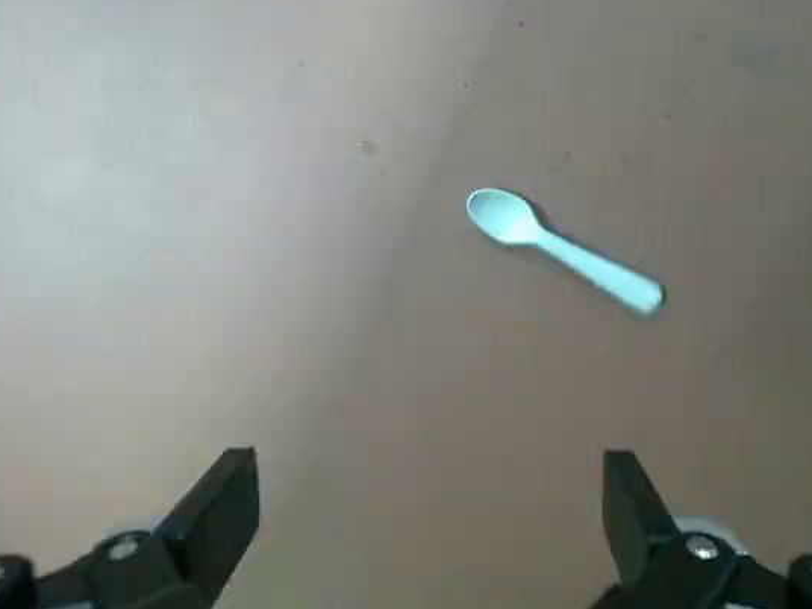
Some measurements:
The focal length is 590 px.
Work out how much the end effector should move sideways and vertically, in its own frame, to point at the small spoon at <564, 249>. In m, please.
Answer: 0.075 m to the right, 0.027 m up.
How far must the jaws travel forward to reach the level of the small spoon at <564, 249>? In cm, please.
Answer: 25.6 cm.
